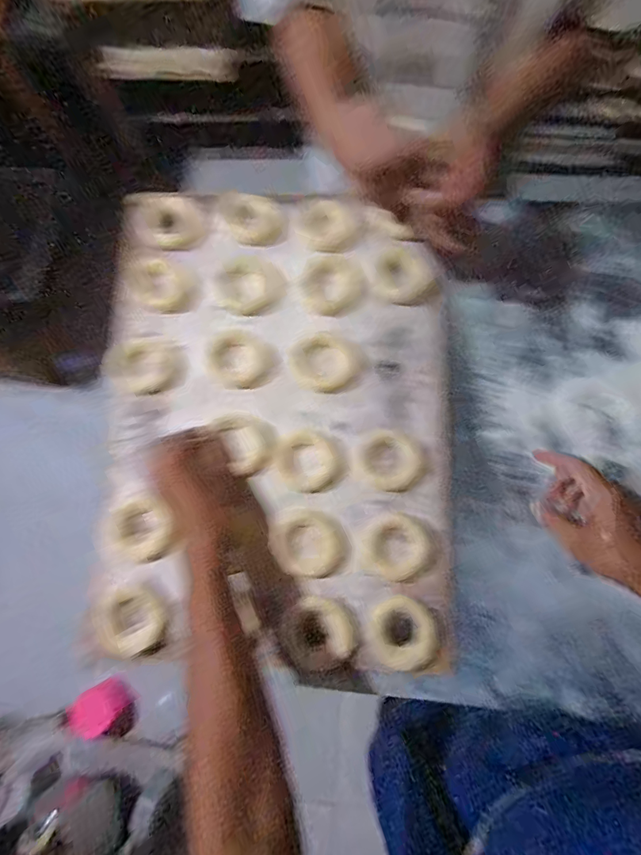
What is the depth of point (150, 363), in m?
0.513
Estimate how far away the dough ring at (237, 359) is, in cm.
52.5
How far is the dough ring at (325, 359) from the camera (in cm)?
51.1
